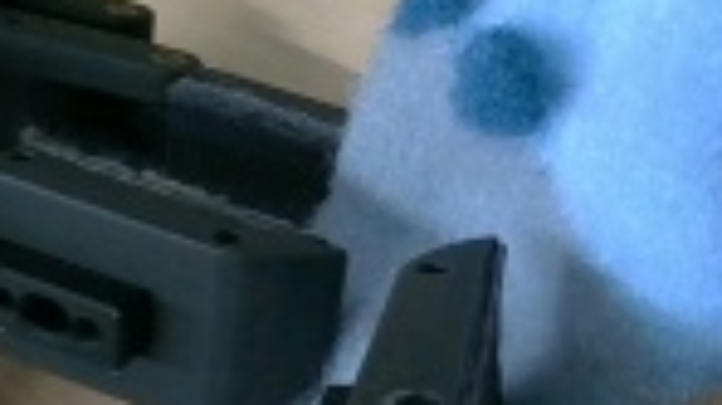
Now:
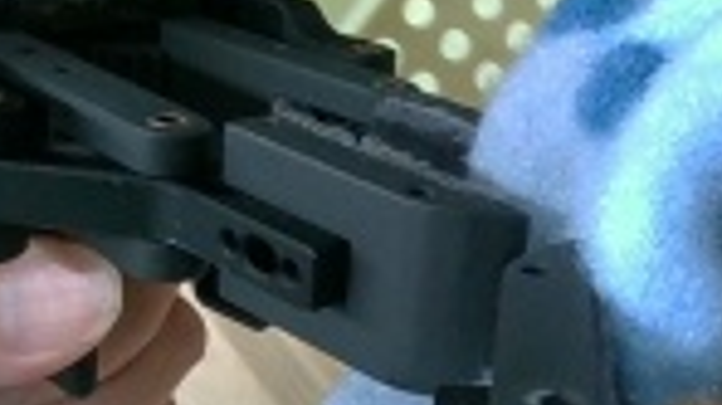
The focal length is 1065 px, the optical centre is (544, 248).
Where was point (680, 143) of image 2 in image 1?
moved
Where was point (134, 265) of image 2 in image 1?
moved
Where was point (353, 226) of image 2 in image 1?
moved
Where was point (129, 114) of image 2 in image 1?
moved
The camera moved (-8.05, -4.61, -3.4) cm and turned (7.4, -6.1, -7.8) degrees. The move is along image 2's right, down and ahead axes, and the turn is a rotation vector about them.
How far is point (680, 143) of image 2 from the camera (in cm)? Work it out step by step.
Match in image 1: it moved, so can't triangulate
Depth: about 8.8 cm
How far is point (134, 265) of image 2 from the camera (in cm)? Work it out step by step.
Match in image 1: it moved, so can't triangulate
Depth: about 13.6 cm
